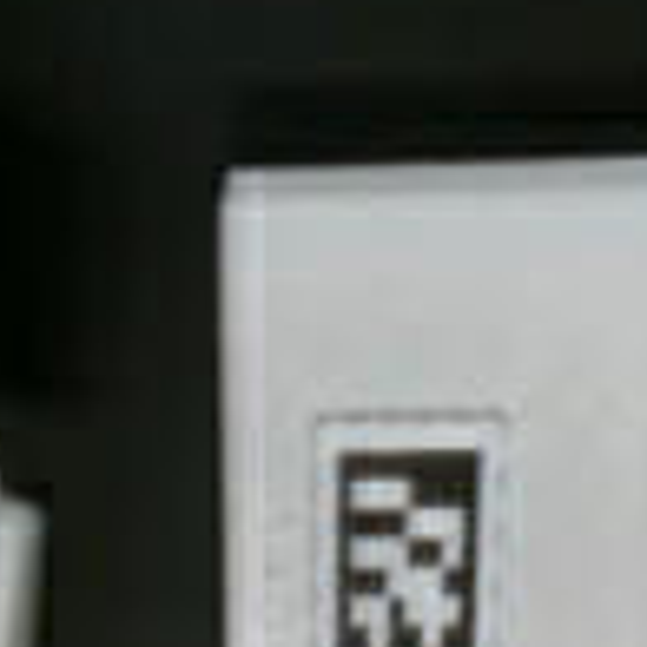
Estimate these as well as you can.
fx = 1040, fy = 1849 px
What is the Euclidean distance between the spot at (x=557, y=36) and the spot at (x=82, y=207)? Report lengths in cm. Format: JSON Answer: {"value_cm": 7}
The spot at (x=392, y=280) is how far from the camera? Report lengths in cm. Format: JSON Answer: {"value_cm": 14}
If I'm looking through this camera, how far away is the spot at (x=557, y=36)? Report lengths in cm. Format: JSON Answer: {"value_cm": 14}
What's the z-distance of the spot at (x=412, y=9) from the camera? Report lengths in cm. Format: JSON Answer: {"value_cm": 14}
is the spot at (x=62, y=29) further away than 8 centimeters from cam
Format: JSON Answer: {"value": true}
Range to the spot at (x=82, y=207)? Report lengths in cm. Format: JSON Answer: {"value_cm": 15}
